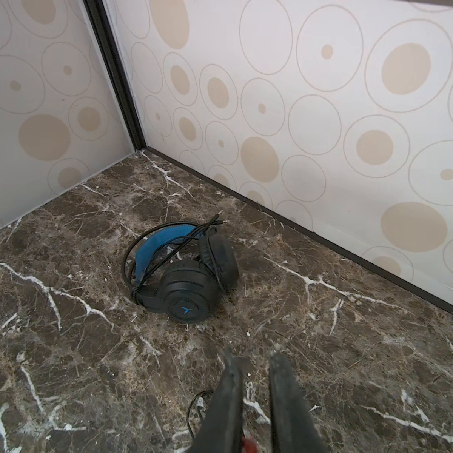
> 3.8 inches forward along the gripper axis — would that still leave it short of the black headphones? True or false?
true
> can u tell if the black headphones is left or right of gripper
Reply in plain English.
Left, I think.
